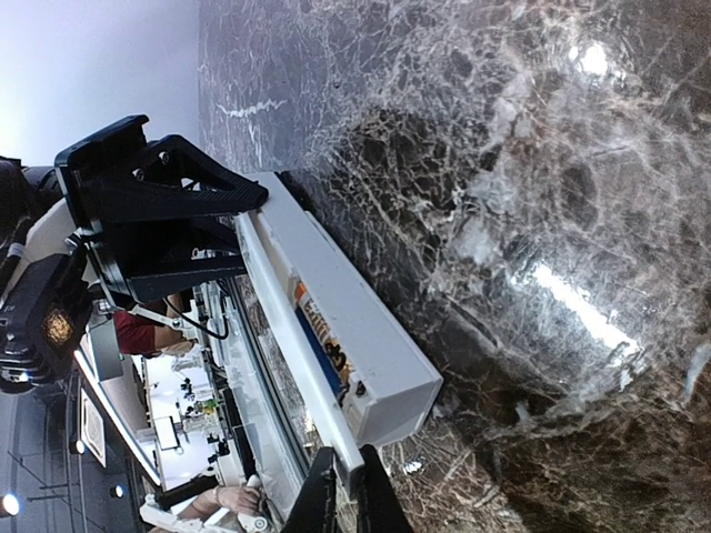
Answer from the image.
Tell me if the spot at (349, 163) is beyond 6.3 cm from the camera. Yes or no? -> Yes
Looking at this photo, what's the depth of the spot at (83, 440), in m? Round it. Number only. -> 3.84
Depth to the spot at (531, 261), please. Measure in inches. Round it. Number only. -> 3
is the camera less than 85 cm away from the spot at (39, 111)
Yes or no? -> Yes
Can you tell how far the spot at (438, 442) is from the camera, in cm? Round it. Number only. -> 11
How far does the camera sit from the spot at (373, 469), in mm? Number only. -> 78
